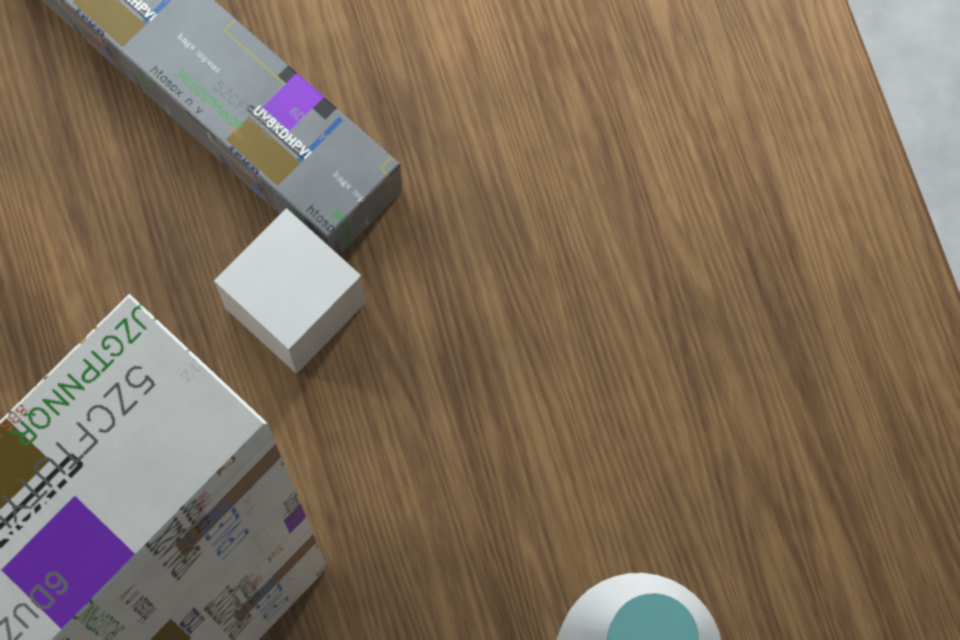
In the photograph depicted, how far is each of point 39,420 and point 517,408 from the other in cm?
33.1

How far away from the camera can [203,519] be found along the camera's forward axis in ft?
2.092

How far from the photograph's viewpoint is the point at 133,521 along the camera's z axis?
1.988 ft

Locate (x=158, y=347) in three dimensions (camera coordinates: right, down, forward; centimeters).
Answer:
(-9.5, 0.8, 61.9)

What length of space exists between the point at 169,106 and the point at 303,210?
85 millimetres

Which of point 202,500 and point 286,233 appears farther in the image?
point 286,233

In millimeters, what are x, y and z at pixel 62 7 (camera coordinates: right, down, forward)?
(-185, -139, 933)

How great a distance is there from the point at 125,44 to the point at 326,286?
14.3 centimetres

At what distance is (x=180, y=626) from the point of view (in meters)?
0.729

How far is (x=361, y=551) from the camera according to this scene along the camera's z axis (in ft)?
2.935

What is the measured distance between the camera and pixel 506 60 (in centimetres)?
95.3

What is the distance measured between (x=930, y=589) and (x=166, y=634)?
0.345m

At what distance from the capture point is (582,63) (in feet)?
3.128

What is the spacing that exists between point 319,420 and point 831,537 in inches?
8.86

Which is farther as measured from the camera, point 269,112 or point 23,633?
point 269,112

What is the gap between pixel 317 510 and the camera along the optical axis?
0.899 metres

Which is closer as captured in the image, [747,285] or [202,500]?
[202,500]

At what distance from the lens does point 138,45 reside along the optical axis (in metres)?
0.914

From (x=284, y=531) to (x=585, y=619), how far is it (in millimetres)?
112

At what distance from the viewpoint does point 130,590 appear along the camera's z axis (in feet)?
2.061

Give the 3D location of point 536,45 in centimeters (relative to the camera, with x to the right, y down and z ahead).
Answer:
(2.6, -12.5, 95.5)
